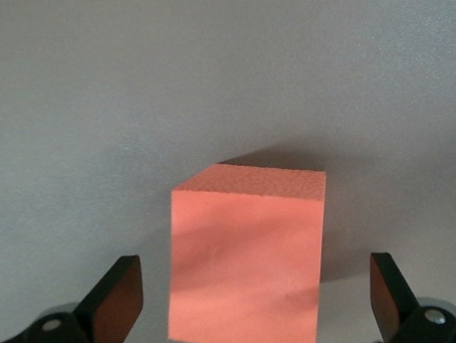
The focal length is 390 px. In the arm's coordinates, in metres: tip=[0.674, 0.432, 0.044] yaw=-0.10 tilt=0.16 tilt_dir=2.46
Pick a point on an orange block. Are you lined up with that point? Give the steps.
Orange block: at (246, 222)
Going straight down, the gripper lands at: (256, 260)
Error right in the picture ≈ 0.001 m
Error up in the picture ≈ 0.023 m
Picture right, in the arm's axes = (cos(yaw), sin(yaw)) = (cos(-0.10), sin(-0.10)) = (0.995, -0.100)
Picture up, in the arm's axes = (-sin(yaw), cos(yaw)) = (0.100, 0.995)
Move = error right × picture right + error up × picture up = 0.001 × (0.995, -0.100) + 0.023 × (0.100, 0.995) = (0.003, 0.023) m
New position = tip + move = (0.674, 0.432) + (0.003, 0.023) = (0.677, 0.455) m
Distance to move = √(0.003² + 0.023²) = 0.023 m
Lined up (within 0.02 m)? 0.023 ≥ 0.02, so no
